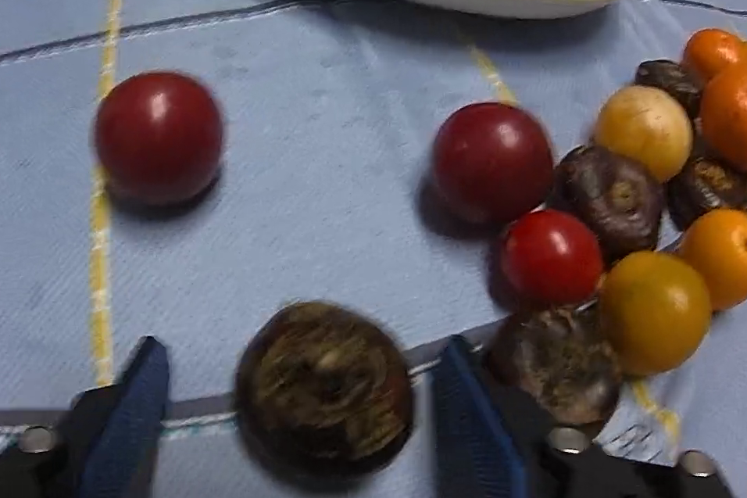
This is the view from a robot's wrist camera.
<question>Which is the far one, the dark round fruit at (325, 395) or the red fruit at (160, 124)?
[1] the dark round fruit [2] the red fruit</question>
<answer>2</answer>
<question>need width of the dark round fruit at (325, 395)
[1] 1.5 in [2] 1.1 in [3] 2.1 in [4] 0.8 in</question>
<answer>1</answer>
<question>If you stretched a string from the dark round fruit at (325, 395) straight to the orange at (655, 301), how long would it be?
[1] 7.9 in [2] 17.1 in [3] 37.1 in [4] 3.6 in</question>
<answer>4</answer>
<question>please estimate depth for the orange at (655, 301)
[1] 16.4 in [2] 4.1 in [3] 6.5 in [4] 10.3 in</question>
<answer>2</answer>
